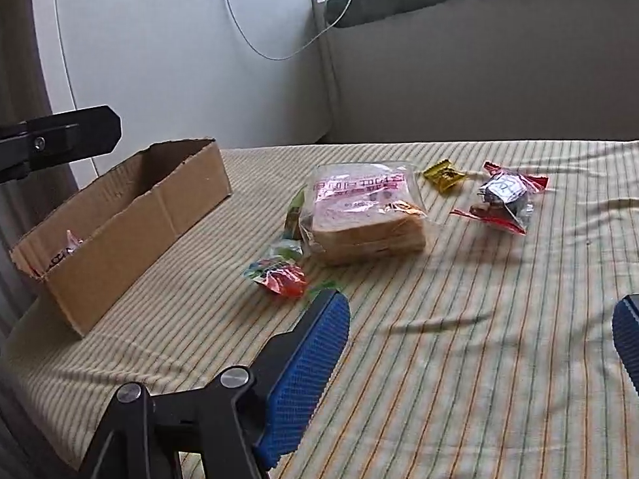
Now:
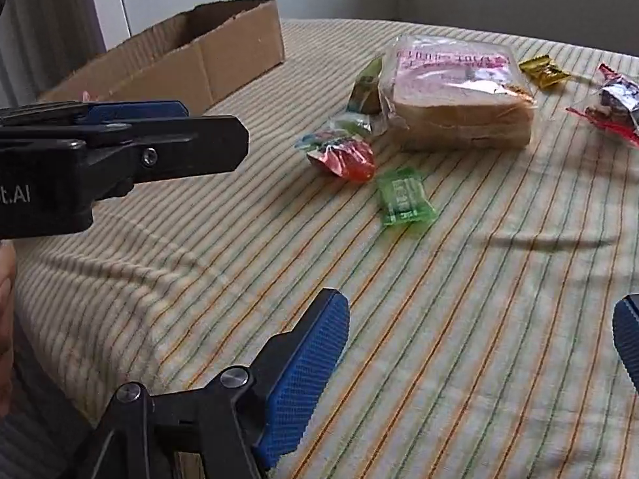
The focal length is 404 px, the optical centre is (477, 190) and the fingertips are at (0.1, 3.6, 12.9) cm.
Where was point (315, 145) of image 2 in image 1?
[258, 272]
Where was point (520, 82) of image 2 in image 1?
[413, 196]
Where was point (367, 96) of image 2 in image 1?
[296, 225]
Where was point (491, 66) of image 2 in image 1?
[388, 187]
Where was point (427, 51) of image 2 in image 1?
[338, 180]
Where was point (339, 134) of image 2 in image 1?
[276, 261]
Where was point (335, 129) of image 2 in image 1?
[274, 256]
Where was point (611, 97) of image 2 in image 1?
[491, 193]
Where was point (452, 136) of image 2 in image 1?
[360, 252]
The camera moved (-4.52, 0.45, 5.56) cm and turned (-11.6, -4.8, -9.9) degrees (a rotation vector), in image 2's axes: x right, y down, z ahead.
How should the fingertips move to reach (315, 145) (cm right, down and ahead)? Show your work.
In image 1: (258, 272)
Lens distortion: too large to triangulate
Depth ≈ 20.0 cm
Right of the camera ≈ -8.5 cm
Down from the camera ≈ -2.4 cm
Offset = (right, down, depth) − fingertips = (-8.5, -2.4, 20.0) − (0.1, 3.6, 12.9) = (-8.6, -6.0, 7.1) cm
Between the fingers? no
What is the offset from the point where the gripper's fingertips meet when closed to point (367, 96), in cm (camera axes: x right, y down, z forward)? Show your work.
In image 1: (296, 225)
Lens distortion: too large to triangulate
Depth ≈ 24.7 cm
Right of the camera ≈ -7.0 cm
Down from the camera ≈ -6.0 cm
Offset = (right, down, depth) − fingertips = (-7.0, -6.0, 24.7) − (0.1, 3.6, 12.9) = (-7.1, -9.6, 11.8) cm
Between the fingers? no
